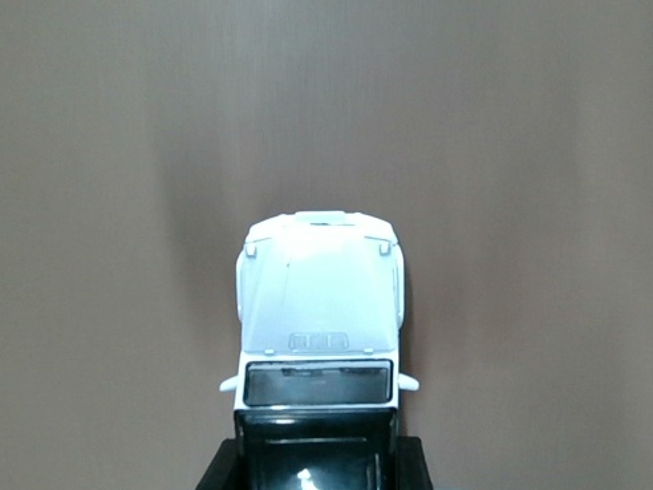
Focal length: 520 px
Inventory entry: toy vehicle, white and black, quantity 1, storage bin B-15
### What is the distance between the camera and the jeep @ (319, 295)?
15.0 centimetres

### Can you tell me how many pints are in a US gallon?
8 US pints

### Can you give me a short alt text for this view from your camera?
White toy car over a plain brownish surface

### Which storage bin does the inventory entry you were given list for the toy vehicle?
The entry lists storage bin B-15.

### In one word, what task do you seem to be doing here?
Grasping

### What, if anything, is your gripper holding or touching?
Your gripper appears to be holding a white and black toy vehicle between its black fingers.

